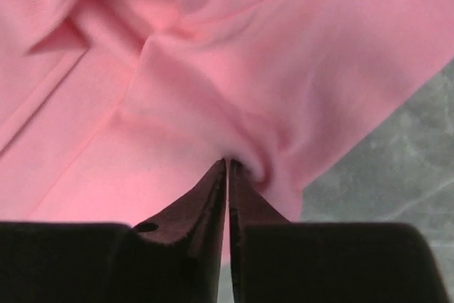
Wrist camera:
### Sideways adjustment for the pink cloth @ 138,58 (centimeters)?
Left by 3.4 cm.

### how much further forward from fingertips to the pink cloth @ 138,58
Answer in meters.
~0.019 m.

